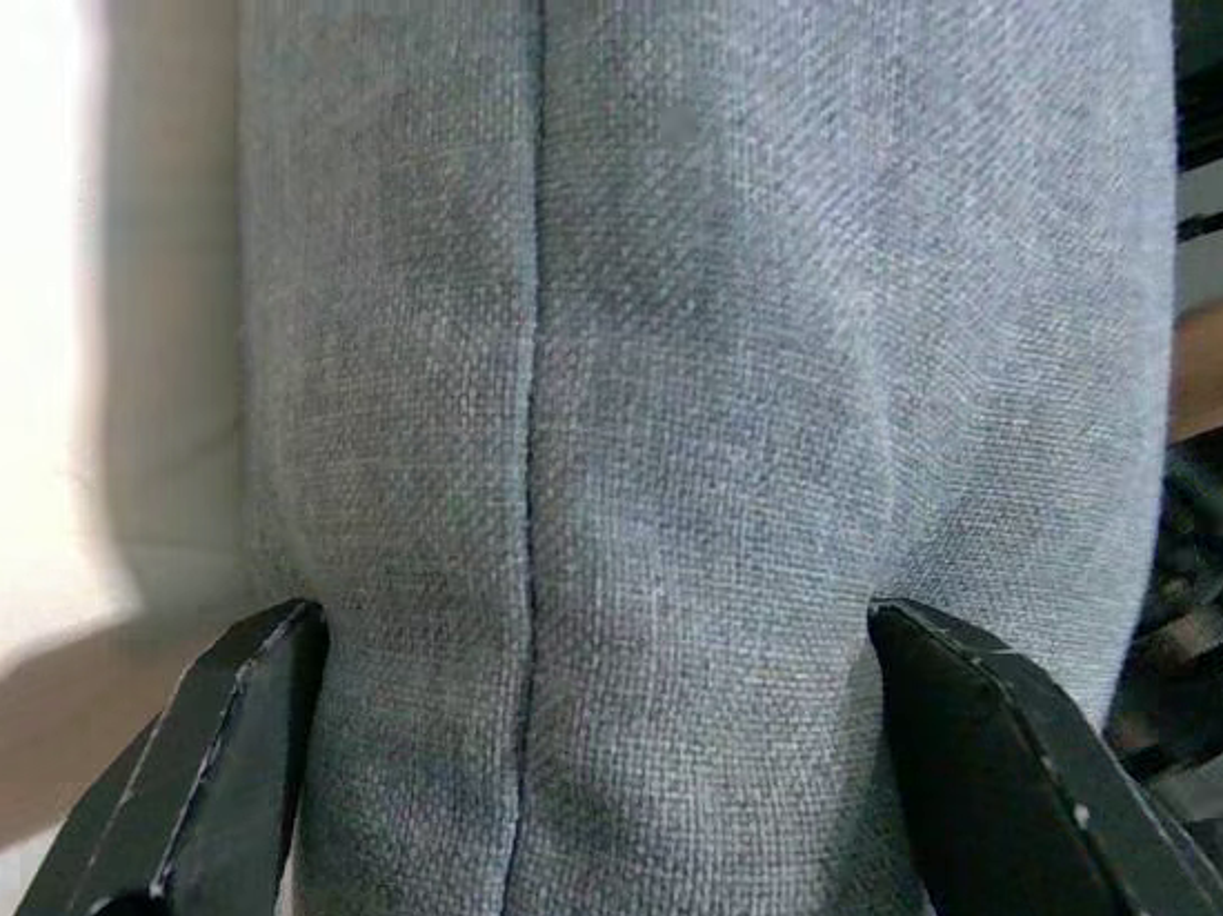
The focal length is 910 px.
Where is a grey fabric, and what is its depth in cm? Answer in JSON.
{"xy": [688, 327], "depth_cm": 7.7}
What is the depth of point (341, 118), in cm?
8.9
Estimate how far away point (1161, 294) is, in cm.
12.2
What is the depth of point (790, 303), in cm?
7.8
